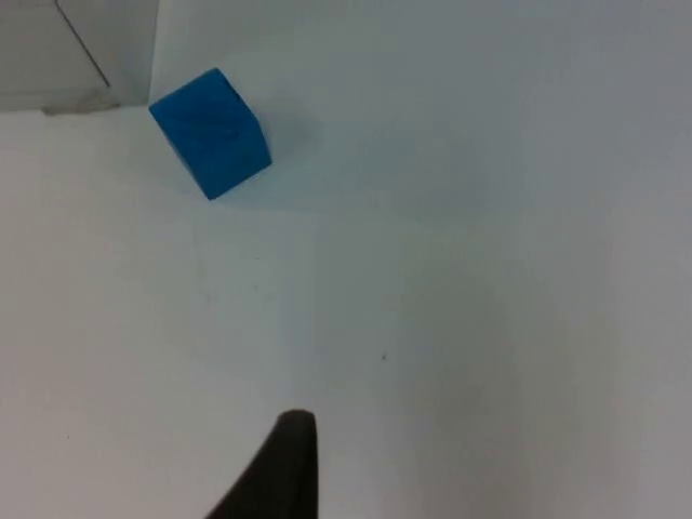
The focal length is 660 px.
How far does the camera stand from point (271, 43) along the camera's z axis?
0.473 meters

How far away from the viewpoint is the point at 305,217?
42.2cm

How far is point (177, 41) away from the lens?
477 millimetres

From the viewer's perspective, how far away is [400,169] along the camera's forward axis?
1.416ft

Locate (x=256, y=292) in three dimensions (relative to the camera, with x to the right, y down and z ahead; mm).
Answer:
(-54, 9, 405)

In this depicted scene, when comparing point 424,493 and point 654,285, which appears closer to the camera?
point 424,493

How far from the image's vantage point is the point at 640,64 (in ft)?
1.484

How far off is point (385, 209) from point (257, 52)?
15.4 centimetres

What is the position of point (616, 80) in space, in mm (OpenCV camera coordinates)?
(183, -134, 449)

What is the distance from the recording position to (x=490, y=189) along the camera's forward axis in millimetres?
423

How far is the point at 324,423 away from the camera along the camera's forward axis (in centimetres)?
37.6

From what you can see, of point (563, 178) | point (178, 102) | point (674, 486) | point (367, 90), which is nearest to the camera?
point (674, 486)

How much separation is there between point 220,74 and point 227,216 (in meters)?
0.087

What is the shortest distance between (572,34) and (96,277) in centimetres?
36.0

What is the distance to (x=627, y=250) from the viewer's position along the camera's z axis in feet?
1.326

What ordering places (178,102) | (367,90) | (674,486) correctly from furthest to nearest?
(367,90), (178,102), (674,486)

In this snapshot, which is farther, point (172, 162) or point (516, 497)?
point (172, 162)

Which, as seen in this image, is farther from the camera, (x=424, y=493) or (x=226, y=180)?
(x=226, y=180)

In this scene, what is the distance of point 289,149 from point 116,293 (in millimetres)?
145

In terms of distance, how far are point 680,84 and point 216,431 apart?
0.375 metres

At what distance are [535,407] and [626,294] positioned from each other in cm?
8.9

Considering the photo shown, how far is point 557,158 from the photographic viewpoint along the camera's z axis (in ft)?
1.408

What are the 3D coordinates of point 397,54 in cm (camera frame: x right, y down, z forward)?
(3.7, -15.7, 46.5)
